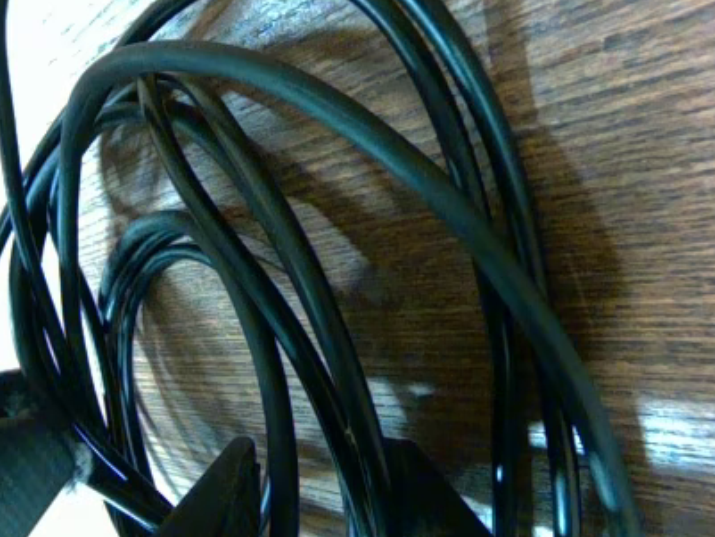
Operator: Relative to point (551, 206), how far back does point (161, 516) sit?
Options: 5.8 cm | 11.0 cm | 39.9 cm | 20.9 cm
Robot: 5.8 cm
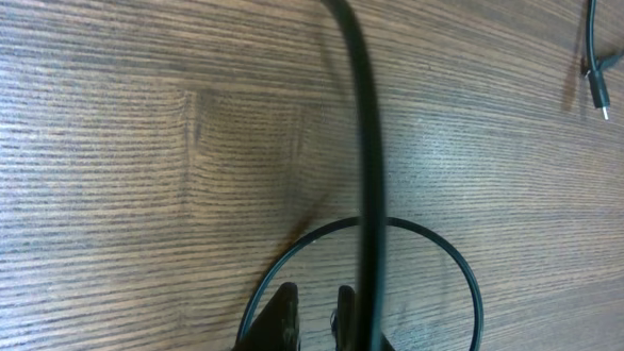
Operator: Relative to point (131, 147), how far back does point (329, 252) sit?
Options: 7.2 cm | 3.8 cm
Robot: 3.8 cm
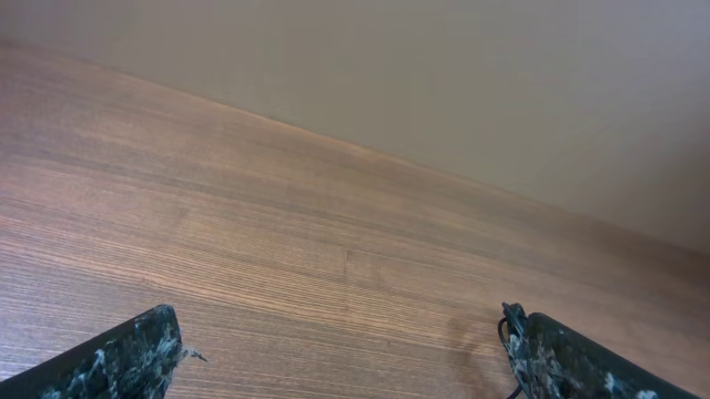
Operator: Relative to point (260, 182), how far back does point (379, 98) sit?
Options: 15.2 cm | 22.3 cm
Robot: 15.2 cm
